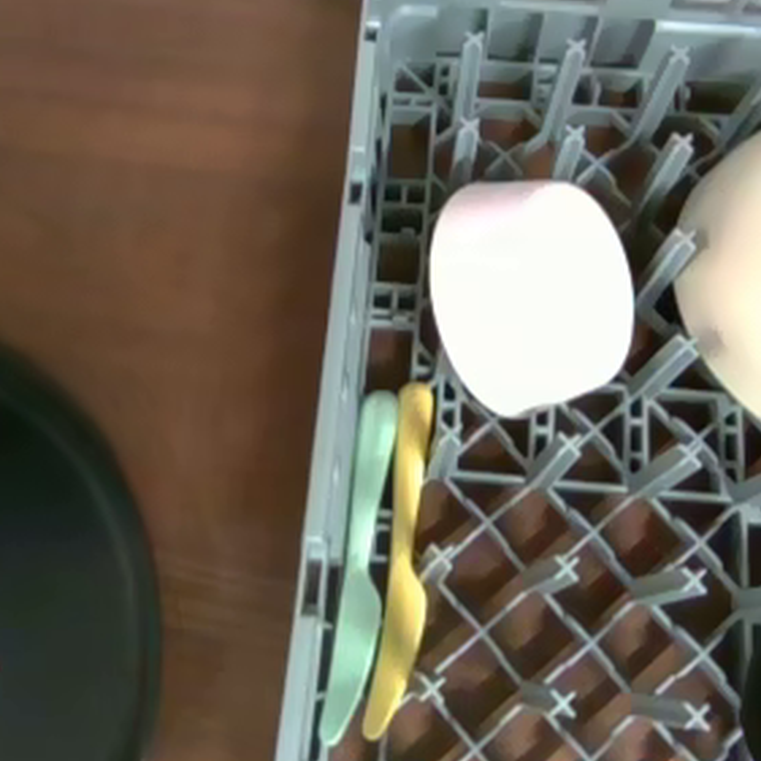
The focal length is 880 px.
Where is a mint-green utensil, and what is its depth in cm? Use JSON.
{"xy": [377, 429], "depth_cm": 45.7}
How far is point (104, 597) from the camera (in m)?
0.461
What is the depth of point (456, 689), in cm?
43.2
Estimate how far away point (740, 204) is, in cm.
42.3
